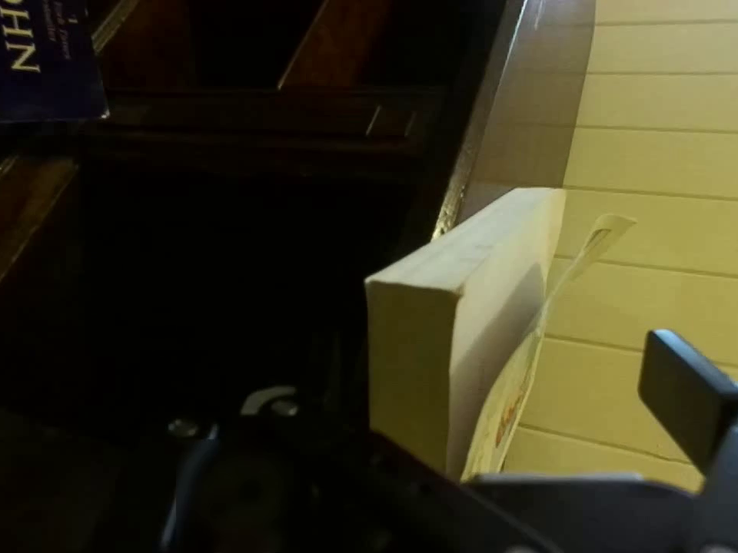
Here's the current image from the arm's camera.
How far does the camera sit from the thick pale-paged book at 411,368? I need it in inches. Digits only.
5.9
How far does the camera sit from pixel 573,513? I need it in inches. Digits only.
3.4
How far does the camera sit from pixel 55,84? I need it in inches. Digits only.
12.0
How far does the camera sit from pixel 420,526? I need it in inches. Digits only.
3.0
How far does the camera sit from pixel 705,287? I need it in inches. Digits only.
18.9
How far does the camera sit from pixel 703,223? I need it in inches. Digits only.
20.2
